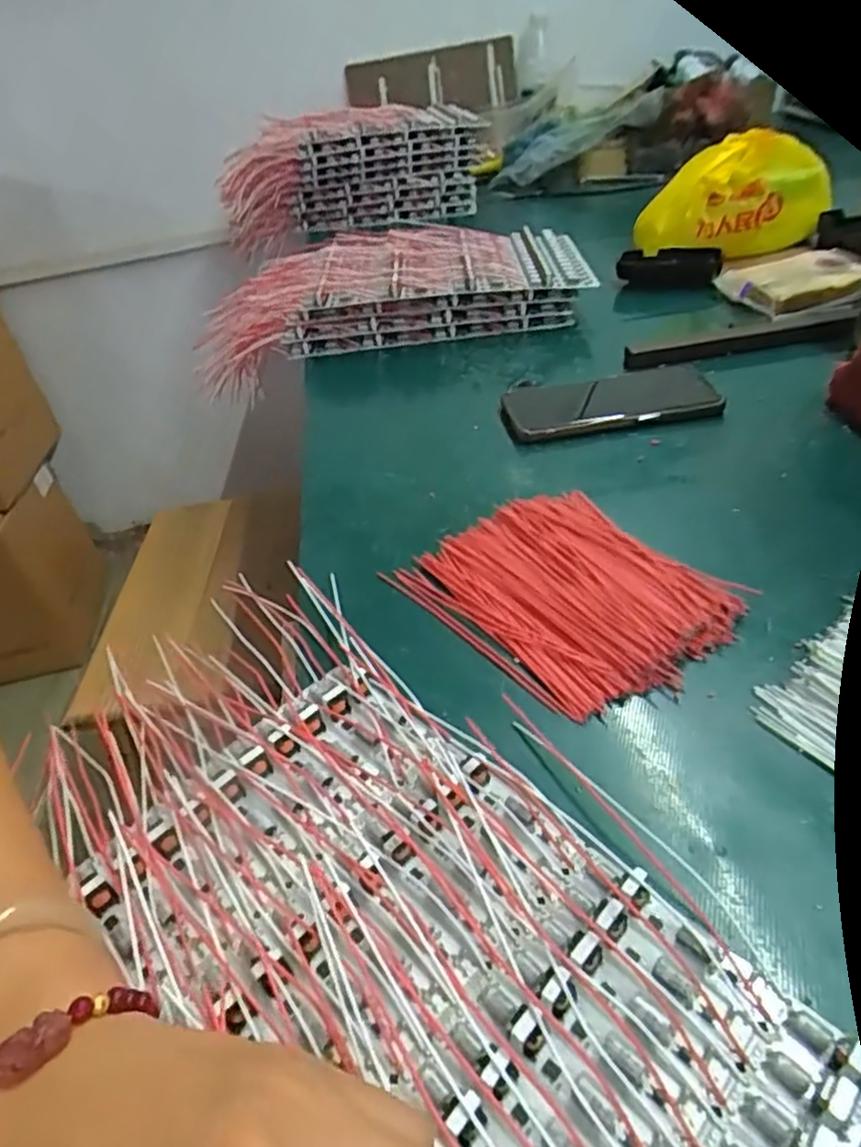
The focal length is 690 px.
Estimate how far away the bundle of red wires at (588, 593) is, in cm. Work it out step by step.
Endpoints: (380, 574), (750, 591)
True size ≈ 20.2 cm
Size in pixels = sqrt((750 - 380)^2 + (591 - 574)^2) = 370 px
Depth = focal length * true size / size in pixels = 690 * 20.2 / 370 = 37.7 cm
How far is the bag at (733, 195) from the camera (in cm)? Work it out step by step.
Endpoints: (643, 207), (831, 206)
True size ≈ 19.8 cm
Size in pixels = sqrt((831 - 643)^2 + (207 - 206)^2) = 188 px
Depth = focal length * true size / size in pixels = 690 * 19.8 / 188 = 72.7 cm
